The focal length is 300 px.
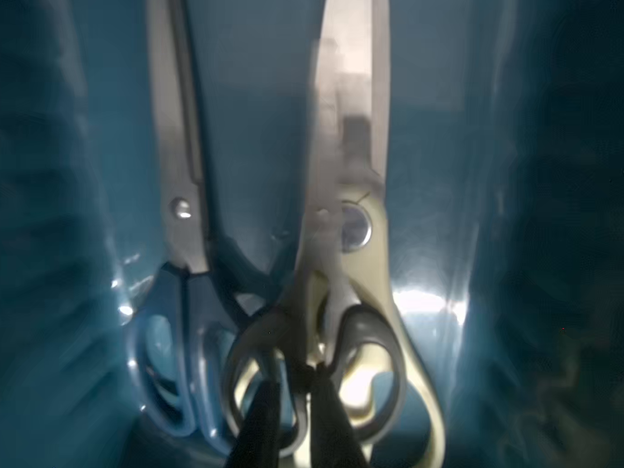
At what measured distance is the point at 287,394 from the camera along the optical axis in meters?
0.094

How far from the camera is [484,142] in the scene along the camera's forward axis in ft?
0.292

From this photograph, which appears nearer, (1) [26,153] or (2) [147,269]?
(1) [26,153]

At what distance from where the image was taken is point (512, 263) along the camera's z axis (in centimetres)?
9.4

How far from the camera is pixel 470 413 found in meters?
0.115

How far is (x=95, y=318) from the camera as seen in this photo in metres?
0.111

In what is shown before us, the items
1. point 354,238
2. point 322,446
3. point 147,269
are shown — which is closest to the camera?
point 322,446

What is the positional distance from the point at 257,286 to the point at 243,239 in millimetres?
17

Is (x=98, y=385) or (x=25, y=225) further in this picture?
(x=98, y=385)

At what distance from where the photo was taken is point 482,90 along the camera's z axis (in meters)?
0.085

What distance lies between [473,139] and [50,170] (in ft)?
0.425

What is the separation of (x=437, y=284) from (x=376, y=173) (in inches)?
1.70

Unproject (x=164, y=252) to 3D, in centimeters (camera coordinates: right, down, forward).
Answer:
(-5.6, 0.6, 11.1)

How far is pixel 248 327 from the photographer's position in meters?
0.090

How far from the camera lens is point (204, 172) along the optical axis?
0.100 meters

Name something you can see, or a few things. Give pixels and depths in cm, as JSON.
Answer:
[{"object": "storage box", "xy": [252, 115], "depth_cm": 9.4}]

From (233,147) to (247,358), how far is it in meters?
0.062

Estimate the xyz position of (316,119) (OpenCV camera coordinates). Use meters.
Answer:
(0.001, -0.030, 0.084)
